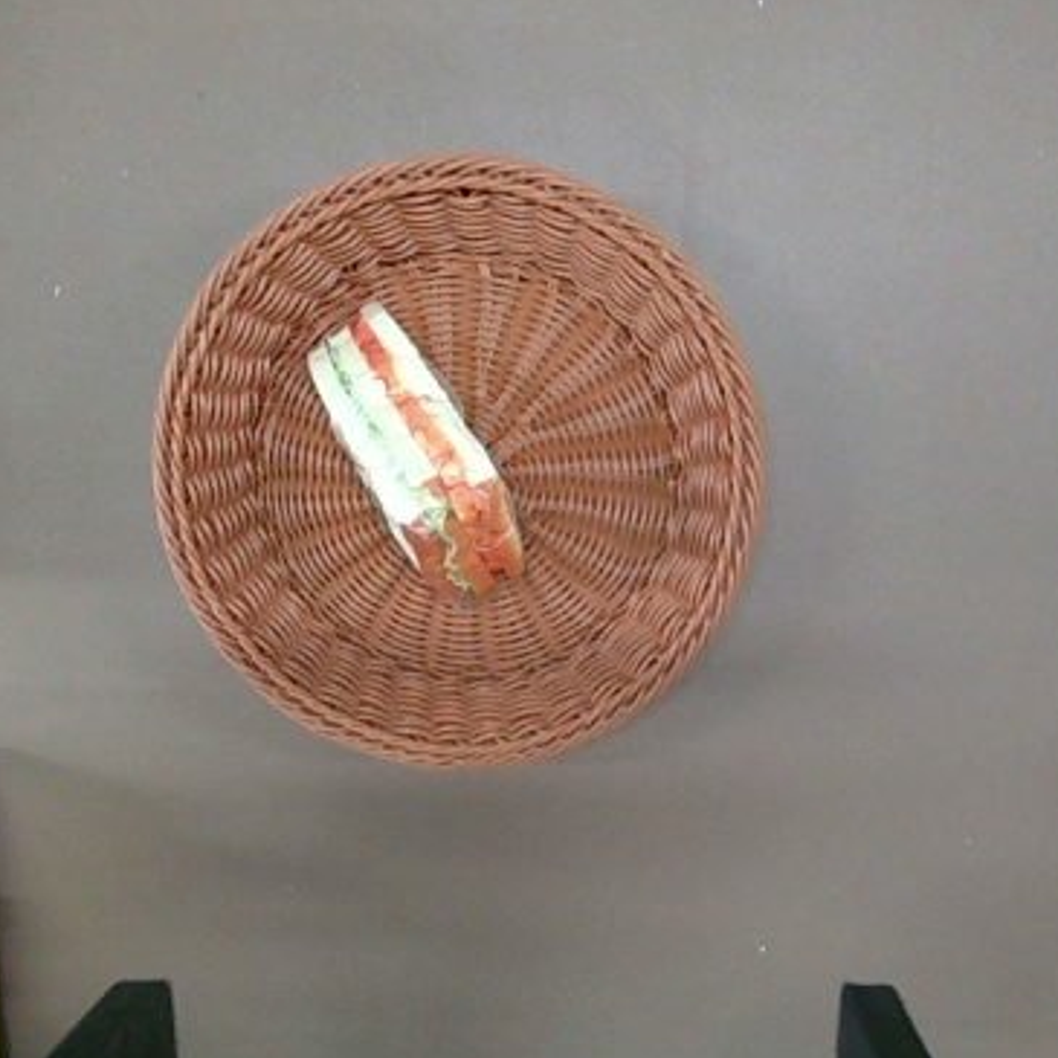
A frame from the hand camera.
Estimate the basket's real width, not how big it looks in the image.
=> 29.3cm
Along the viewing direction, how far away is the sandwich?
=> 49.0cm
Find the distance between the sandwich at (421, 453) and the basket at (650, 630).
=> 15.8cm
